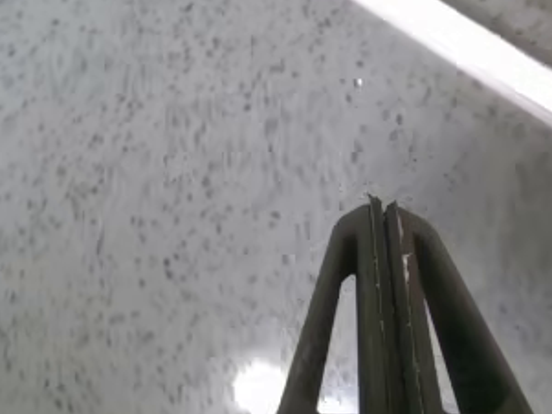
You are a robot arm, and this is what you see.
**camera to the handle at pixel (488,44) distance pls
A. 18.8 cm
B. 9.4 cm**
A. 18.8 cm

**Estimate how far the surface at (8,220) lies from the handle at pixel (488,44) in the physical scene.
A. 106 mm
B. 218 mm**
B. 218 mm

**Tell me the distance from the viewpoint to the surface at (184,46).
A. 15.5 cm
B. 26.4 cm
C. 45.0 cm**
B. 26.4 cm

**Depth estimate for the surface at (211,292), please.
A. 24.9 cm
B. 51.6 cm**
A. 24.9 cm

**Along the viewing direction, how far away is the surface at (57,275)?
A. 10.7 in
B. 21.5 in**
A. 10.7 in

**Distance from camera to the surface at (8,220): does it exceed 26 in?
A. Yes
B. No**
B. No

